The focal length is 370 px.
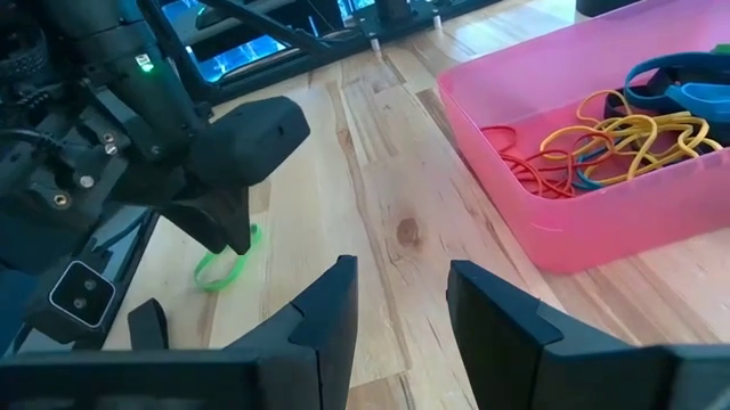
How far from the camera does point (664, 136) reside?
26.1 centimetres

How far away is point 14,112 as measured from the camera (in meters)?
0.155

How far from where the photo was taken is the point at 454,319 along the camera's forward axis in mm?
96

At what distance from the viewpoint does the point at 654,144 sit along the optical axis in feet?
0.856

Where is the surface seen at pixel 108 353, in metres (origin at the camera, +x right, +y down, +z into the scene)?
(-0.026, 0.014, 0.036)

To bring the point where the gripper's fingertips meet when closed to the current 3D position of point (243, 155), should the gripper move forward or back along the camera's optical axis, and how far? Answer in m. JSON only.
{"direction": "forward", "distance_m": 0.070}

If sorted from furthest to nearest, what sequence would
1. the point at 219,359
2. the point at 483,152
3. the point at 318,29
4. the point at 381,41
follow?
the point at 318,29 > the point at 381,41 > the point at 483,152 > the point at 219,359

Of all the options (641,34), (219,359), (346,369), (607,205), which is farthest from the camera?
(641,34)

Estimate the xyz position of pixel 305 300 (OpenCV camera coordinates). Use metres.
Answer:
(-0.014, 0.019, 0.077)

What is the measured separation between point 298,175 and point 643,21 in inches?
13.35

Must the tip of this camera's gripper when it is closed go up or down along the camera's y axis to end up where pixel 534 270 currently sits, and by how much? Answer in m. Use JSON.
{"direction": "down", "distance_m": 0.020}

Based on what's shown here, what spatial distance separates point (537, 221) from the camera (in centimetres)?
18.7

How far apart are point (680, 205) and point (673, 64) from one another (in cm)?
16.2

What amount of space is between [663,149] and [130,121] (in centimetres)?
32.6

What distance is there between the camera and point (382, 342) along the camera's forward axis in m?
0.218

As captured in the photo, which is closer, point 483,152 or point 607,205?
point 607,205

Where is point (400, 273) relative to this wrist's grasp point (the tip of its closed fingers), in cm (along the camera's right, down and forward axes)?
(1.0, 2.7, 14.3)

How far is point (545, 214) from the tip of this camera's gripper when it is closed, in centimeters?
10.4

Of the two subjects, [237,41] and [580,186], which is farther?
[237,41]

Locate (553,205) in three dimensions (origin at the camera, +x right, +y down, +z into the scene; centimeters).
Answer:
(8.5, -0.1, 17.3)

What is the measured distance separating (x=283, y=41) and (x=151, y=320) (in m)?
0.500

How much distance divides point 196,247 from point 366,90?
0.299 metres

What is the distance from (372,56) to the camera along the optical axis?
0.602m

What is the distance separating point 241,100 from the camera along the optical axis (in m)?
0.627

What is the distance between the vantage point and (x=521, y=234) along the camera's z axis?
22.2cm

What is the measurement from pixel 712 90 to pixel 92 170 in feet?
1.178
